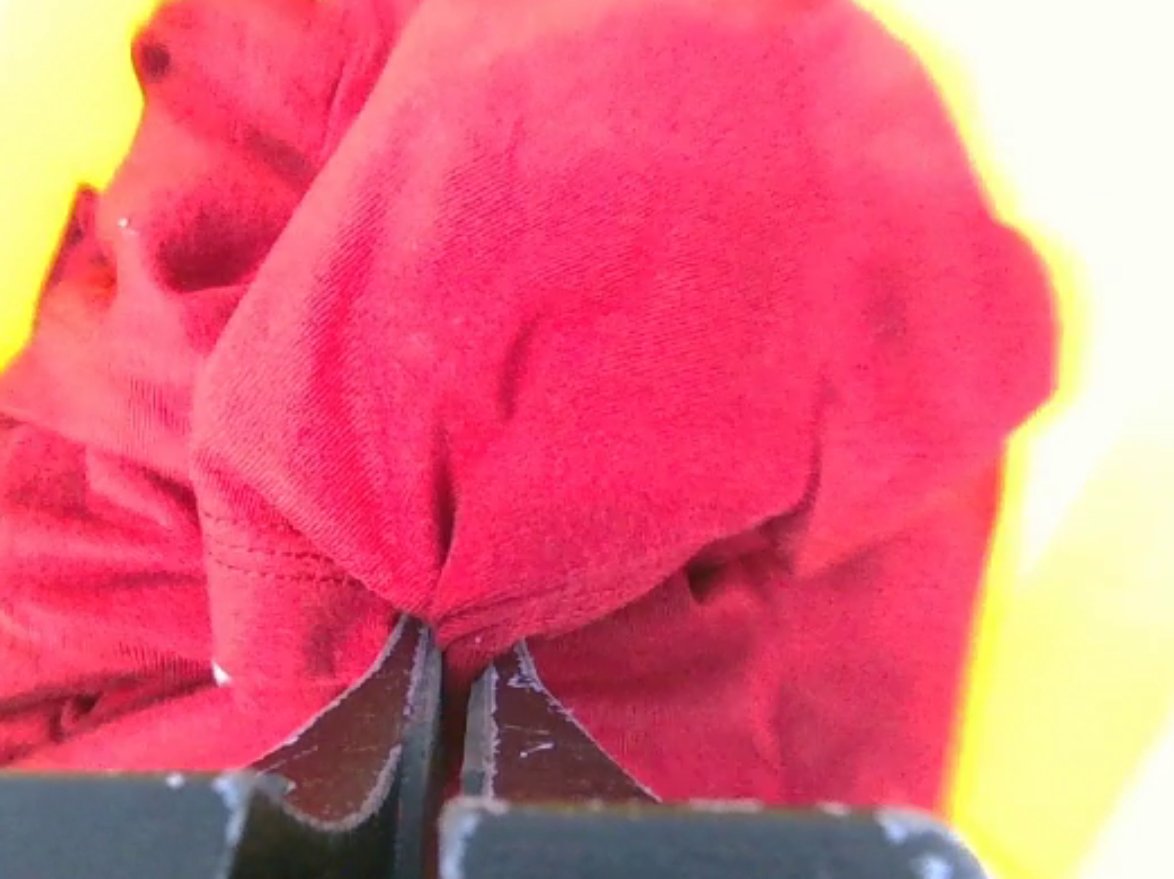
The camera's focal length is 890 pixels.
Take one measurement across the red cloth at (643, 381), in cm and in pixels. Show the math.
Physical size: about 18.2 cm
Opposite edges: (28, 351), (1041, 401)
Size in the image = sqrt((1041 - 28)^2 + (401 - 351)^2) = 1014 px
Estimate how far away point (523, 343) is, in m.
0.125
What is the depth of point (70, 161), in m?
0.162
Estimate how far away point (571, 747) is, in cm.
8.8
